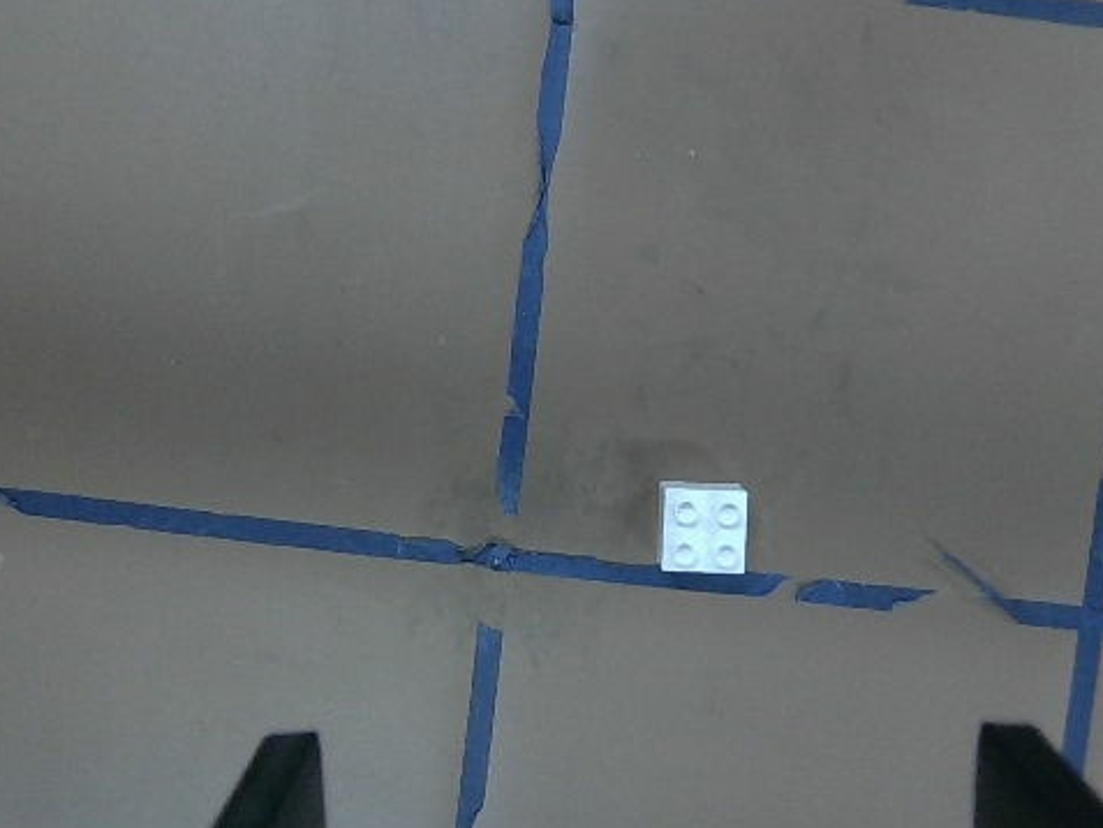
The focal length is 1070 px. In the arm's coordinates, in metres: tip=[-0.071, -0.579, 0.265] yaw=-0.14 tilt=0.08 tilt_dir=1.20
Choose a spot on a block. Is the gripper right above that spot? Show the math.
Block: pixel (706, 516)
Going straight down, the gripper lands at: (585, 506)
Gap right in the image ≈ 0.045 m
Gap up in the image ≈ -0.003 m
Image right, in the arm's axes = (cos(yaw), sin(yaw)) = (cos(-0.14), sin(-0.14)) = (0.990, -0.140)
Image up, in the arm's axes = (-sin(yaw), cos(yaw)) = (0.140, 0.990)
Move = gap right * image right + gap up * image up = 0.045 * (0.990, -0.140) + (-0.003) * (0.140, 0.990) = (0.044, -0.009) m
Target = tip + move = (-0.071, -0.579) + (0.044, -0.009) = (-0.027, -0.588) m
Length of the move = sqrt(0.044^2 + (-0.009)^2) = 0.045 m
Lined up (within 0.02 m)? 0.045 >= 0.02, so no
